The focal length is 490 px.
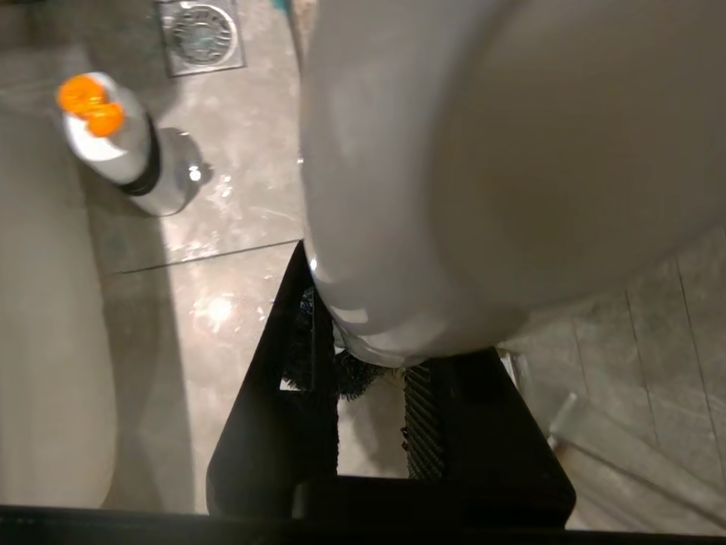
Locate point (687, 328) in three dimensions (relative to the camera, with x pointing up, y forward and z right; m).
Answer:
(-0.074, 0.683, 0.429)

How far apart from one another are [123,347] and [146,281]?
90mm

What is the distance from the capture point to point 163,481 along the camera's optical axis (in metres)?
0.59

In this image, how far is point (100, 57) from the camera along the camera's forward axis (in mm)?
620

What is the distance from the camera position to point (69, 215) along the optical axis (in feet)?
1.83

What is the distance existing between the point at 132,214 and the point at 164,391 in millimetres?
233

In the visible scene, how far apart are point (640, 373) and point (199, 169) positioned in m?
0.64

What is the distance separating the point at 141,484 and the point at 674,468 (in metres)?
0.69

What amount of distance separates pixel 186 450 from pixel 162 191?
0.32m

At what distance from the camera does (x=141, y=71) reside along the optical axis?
62.9 cm

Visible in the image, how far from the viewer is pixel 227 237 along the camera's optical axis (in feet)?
2.05

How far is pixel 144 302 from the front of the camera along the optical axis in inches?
23.83

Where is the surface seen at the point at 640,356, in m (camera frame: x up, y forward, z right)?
(-0.111, 0.672, 0.363)

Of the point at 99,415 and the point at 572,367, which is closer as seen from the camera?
the point at 99,415

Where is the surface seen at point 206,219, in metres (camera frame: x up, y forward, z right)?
(0.069, 0.623, -0.205)

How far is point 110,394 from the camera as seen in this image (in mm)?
571

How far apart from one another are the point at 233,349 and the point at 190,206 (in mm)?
195

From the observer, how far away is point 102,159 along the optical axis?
388 millimetres

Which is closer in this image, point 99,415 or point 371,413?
point 99,415

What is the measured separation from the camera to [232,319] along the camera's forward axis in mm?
616
